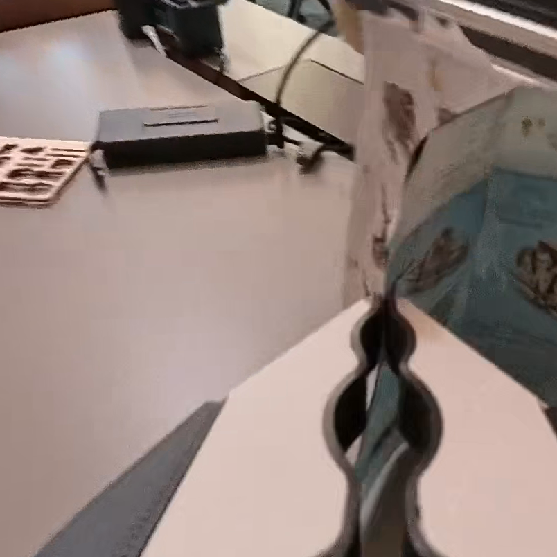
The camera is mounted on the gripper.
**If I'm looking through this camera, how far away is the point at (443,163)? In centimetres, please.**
Roughly 14.5 centimetres.

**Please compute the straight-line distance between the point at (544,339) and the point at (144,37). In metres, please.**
I get 0.633 metres.

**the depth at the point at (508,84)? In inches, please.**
7.0 inches.

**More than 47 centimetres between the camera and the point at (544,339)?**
no

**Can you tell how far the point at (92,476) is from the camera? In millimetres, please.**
269 millimetres from the camera.

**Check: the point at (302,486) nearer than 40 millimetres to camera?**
no

